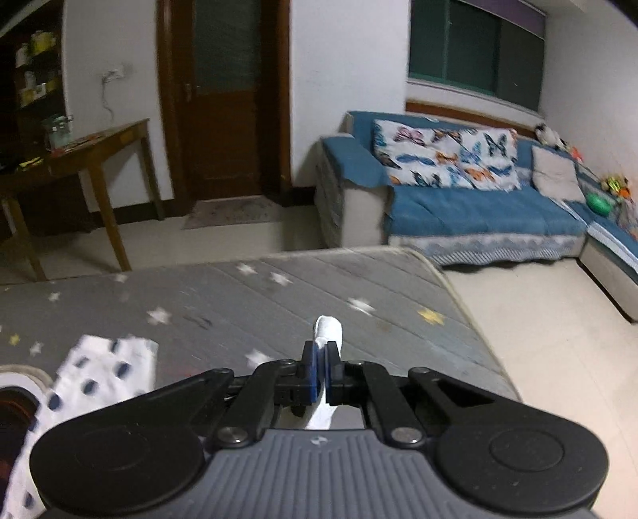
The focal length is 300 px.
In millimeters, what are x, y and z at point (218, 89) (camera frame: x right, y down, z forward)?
(-698, -1328, 1697)

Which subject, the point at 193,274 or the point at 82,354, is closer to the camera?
the point at 82,354

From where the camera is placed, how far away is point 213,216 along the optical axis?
1.960 metres

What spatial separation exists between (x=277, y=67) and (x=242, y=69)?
31.8 cm

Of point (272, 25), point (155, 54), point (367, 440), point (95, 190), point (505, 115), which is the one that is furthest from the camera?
point (505, 115)

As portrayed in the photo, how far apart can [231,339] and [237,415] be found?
25.0 centimetres

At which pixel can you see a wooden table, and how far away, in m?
(80,160), 0.958 m

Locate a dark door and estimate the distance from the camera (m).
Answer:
(223, 104), 1.759 m

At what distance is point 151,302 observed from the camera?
340 millimetres

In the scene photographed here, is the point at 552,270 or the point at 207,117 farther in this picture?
the point at 207,117

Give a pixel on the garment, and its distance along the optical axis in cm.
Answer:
[96, 371], 24.1 cm

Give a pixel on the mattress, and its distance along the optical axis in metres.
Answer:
[279,304], 0.345 metres

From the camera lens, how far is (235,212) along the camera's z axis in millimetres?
1990

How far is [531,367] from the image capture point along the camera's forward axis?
0.996 meters

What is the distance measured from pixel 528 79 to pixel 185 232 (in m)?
3.655

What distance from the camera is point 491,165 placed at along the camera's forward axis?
1.706 meters

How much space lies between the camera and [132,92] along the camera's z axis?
4.573 ft

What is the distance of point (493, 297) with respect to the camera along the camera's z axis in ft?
4.388

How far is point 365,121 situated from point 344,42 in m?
0.568

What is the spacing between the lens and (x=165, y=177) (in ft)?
5.945

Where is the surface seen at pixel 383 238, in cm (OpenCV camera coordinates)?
(30.4, -17.9, 132.3)
